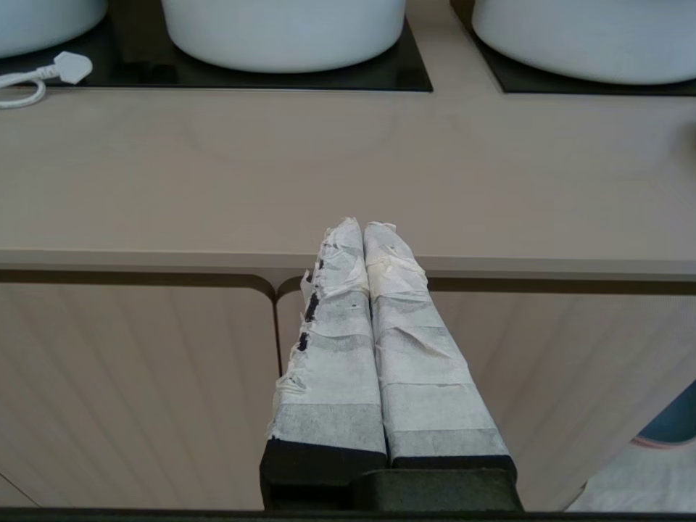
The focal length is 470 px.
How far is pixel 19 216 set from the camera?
35.5cm

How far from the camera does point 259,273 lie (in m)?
0.354

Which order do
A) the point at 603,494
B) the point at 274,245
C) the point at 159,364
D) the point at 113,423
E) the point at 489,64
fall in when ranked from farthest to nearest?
1. the point at 603,494
2. the point at 489,64
3. the point at 113,423
4. the point at 159,364
5. the point at 274,245

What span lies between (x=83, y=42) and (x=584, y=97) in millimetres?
621

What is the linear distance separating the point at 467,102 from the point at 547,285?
0.813 feet

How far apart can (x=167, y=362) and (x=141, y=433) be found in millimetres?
157

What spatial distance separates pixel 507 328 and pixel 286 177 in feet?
0.740

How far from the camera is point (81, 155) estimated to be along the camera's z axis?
1.370 ft

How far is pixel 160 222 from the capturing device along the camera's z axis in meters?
0.357

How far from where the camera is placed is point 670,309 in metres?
0.387

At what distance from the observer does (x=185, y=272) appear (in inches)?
13.85

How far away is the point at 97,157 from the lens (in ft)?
1.368

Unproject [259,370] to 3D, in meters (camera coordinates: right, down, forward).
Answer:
(-0.081, 0.101, 0.432)

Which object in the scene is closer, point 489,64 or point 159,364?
point 159,364

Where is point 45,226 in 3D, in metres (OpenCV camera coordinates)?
(-0.231, -0.026, 0.348)

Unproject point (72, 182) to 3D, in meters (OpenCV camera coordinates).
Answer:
(-0.233, -0.067, 0.389)

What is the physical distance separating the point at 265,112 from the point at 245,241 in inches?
7.83

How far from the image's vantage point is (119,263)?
336mm

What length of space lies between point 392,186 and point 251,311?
6.22 inches

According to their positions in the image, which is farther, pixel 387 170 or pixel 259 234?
pixel 387 170

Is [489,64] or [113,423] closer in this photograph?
[113,423]

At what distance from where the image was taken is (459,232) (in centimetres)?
36.8

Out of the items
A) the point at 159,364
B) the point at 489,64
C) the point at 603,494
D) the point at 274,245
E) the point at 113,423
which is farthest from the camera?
the point at 603,494
